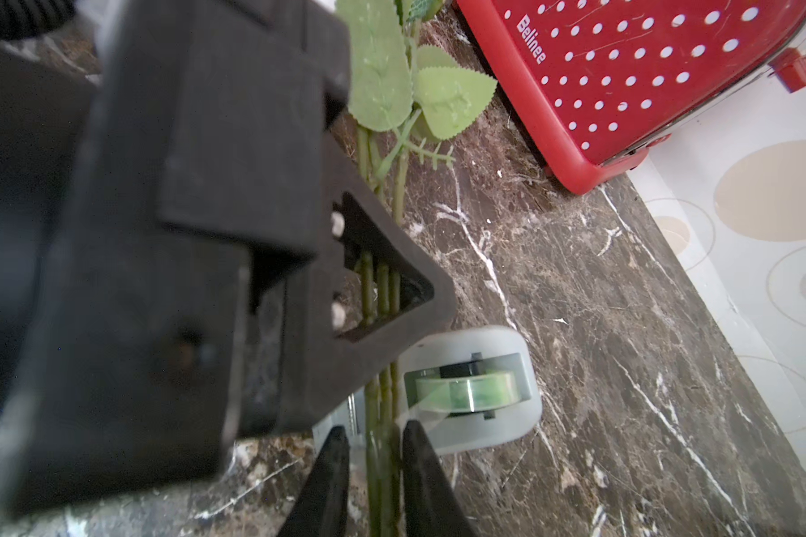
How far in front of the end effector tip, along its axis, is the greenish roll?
Something like 36 mm.
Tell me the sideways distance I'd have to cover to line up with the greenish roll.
Maybe 49 mm to the right.
